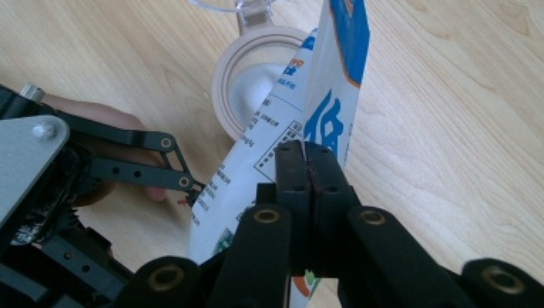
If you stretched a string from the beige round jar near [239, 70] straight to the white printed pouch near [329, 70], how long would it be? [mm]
Roughly 87mm
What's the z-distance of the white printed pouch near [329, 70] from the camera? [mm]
Roughly 123mm
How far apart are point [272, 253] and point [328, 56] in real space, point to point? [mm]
Roughly 83mm
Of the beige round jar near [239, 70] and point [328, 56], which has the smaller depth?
Point [328, 56]
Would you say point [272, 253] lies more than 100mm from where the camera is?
No
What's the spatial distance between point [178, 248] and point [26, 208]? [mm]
Roughly 160mm
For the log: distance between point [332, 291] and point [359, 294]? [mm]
Roughly 223mm
